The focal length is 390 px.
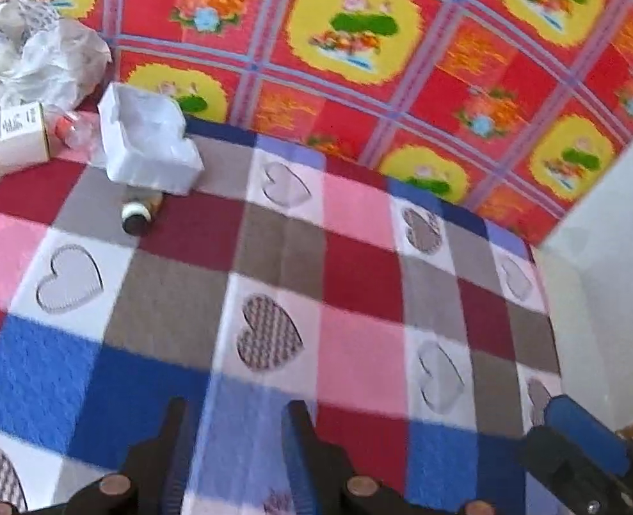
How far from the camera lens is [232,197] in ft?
1.12

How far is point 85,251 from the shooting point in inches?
10.09

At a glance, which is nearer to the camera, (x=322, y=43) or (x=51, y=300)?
(x=51, y=300)

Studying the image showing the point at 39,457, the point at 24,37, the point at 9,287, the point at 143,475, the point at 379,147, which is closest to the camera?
the point at 143,475

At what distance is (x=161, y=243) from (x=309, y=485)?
24.5 centimetres

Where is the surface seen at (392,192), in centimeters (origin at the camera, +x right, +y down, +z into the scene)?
(8.5, -7.3, 43.1)

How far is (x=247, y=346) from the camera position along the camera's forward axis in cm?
26.1

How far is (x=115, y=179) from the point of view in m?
0.27

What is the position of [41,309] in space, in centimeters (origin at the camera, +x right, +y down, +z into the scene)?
(-18.4, 3.1, 21.7)

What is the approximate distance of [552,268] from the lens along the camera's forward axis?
1.649 feet

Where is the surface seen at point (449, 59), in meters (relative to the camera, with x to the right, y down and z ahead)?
(0.139, -0.196, 0.341)

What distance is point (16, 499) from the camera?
14.2 cm

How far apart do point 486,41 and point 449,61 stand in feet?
0.15

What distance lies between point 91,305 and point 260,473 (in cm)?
15.9

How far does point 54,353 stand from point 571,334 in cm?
56.3

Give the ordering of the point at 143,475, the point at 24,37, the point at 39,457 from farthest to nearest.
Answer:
1. the point at 24,37
2. the point at 39,457
3. the point at 143,475

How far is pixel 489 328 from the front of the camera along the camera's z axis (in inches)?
14.58

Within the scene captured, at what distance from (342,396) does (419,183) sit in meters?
0.30

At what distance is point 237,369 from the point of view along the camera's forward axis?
0.25 m

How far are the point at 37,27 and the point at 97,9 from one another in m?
0.06

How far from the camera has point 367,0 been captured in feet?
0.99

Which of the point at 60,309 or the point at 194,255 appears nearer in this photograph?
the point at 60,309

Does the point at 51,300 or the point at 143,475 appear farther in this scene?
the point at 51,300
